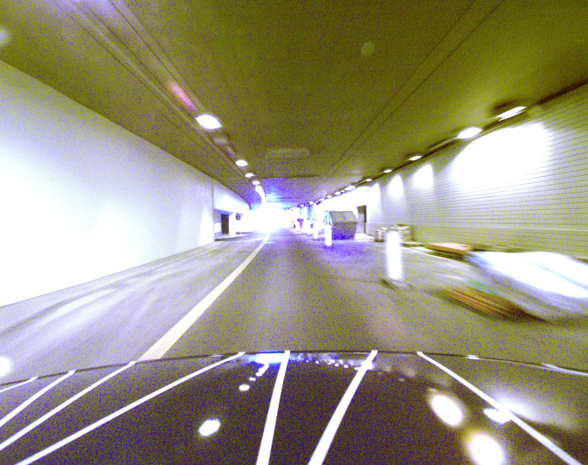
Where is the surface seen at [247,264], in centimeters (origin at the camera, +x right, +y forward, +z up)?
(-180, 991, -120)

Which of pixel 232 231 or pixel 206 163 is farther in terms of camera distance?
pixel 232 231

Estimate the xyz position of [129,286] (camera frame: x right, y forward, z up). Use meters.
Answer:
(-4.39, 6.80, -1.43)

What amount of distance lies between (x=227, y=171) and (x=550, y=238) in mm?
13078

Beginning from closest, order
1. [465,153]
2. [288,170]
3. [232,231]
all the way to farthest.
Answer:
[465,153]
[288,170]
[232,231]

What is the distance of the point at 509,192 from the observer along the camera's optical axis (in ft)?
26.2

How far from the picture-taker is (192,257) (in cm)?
1171

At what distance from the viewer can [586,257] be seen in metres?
5.97

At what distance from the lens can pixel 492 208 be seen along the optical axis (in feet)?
28.4

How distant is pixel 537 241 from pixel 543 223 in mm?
502

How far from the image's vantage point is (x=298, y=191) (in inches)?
1057

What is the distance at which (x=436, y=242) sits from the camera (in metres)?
11.8

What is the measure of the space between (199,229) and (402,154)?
1113cm

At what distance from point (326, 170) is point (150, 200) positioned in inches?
378

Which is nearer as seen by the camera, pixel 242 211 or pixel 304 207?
pixel 242 211

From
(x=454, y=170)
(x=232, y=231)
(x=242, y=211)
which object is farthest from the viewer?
(x=242, y=211)

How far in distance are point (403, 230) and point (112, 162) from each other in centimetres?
1282

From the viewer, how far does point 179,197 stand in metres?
11.7

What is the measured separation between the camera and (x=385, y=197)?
17.7m

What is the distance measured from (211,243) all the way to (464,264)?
45.0 ft

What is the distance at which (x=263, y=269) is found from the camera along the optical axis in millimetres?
8825

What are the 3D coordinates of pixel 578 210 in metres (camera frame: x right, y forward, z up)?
(6.58, 6.13, 0.52)

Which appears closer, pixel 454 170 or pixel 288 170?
pixel 454 170
